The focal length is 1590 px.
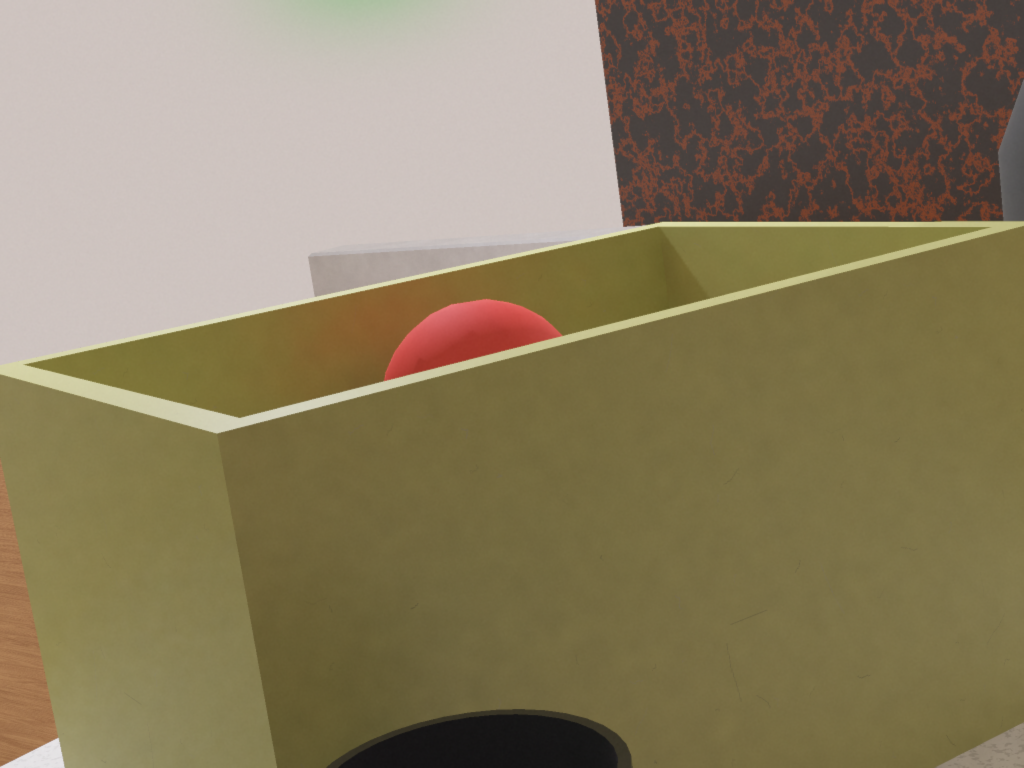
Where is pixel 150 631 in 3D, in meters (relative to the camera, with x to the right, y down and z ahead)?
(-0.102, 0.070, 0.450)

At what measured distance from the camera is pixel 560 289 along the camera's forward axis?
658 millimetres

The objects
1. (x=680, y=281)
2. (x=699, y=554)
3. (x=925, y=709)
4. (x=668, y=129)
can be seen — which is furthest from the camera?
(x=668, y=129)

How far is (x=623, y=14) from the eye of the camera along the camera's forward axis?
588.5cm

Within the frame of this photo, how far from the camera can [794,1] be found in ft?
16.966

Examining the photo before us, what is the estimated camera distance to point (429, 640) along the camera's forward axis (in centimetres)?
41.2

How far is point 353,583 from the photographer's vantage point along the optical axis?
15.68 inches

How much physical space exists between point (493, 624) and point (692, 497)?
0.242ft

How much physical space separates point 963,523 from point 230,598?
0.838 ft

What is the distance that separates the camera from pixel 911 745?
1.702 feet

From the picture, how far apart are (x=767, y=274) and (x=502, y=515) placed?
24.9 cm

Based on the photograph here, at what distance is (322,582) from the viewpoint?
0.393m

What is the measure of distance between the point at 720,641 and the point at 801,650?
0.034 meters

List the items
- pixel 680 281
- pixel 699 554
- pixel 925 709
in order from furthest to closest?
pixel 680 281 → pixel 925 709 → pixel 699 554

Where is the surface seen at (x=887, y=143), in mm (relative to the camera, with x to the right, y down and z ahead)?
(1177, -754, 4983)

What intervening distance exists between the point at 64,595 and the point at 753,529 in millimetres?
223

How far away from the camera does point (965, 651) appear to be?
53.0 centimetres

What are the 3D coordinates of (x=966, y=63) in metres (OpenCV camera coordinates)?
(1.335, -0.941, 4.668)

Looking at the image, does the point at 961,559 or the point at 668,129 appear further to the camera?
the point at 668,129

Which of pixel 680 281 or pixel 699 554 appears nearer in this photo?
pixel 699 554

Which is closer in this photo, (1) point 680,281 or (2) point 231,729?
(2) point 231,729

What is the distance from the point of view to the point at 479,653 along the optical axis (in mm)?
421
